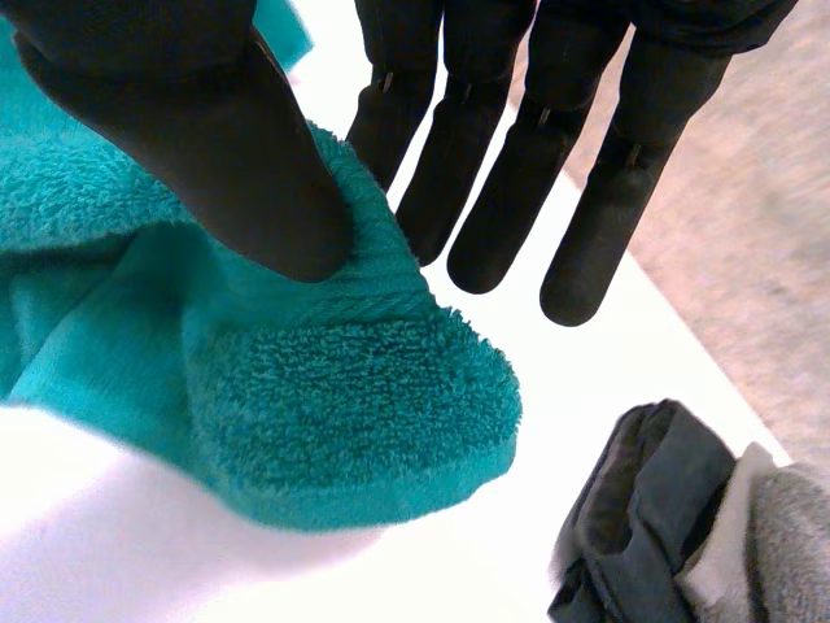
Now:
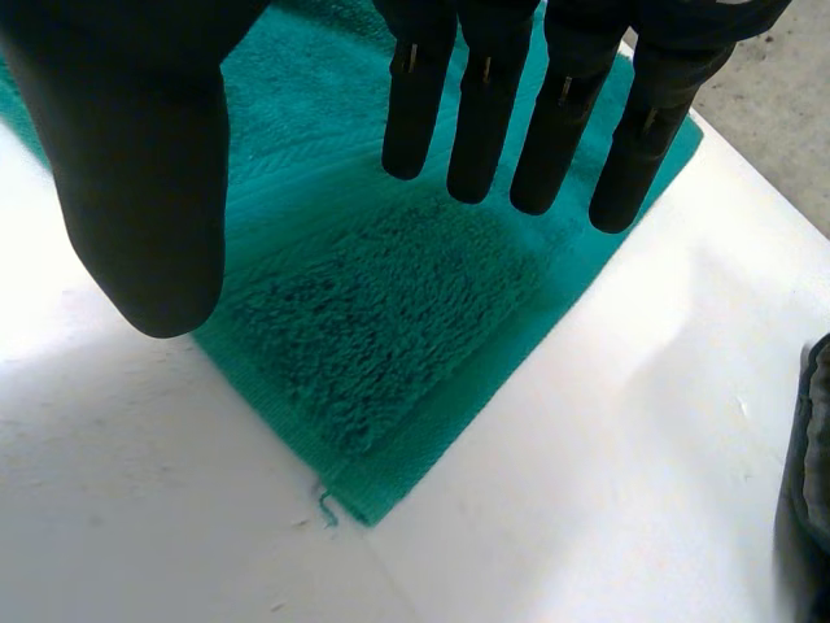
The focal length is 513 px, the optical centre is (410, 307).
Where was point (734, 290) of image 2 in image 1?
[581, 373]
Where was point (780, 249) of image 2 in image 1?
[630, 335]
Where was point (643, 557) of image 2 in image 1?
[478, 540]
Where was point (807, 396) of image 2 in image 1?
[609, 448]
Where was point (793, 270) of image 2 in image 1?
[635, 352]
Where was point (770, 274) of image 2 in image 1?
[614, 358]
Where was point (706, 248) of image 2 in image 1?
[568, 342]
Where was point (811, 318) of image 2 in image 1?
[635, 390]
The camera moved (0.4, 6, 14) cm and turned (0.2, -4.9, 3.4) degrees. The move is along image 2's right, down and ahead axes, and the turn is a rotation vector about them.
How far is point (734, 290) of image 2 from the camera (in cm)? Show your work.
Same point in image 1: (581, 373)
Lens distortion: small
Without the rotation = (581, 373) rotated by (-0.2, 4.9, -3.4) degrees = (635, 365)
Parallax in x = 635 - 734 = -99 px
Pixels from centre = 635 - 410 = 225 px
Depth = (focal length * move right - pixels from centre * move ahead) / parallax = (513 * 0.4 - 225 * 14) / (-99) = (205.2 - 3150) / (-99) = -2944.8 / (-99) = 29.7 cm
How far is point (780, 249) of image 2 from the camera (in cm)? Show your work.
Same point in image 1: (630, 335)
Lens distortion: small
Without the rotation = (630, 335) rotated by (-0.2, 4.9, -3.4) degrees = (685, 323)
Parallax in x = 685 - 780 = -95 px
Pixels from centre = 685 - 410 = 275 px
Depth = (focal length * move right - pixels from centre * move ahead) / parallax = (513 * 0.4 - 275 * 14) / (-95) = (205.2 - 3850) / (-95) = -3644.8 / (-95) = 38.4 cm
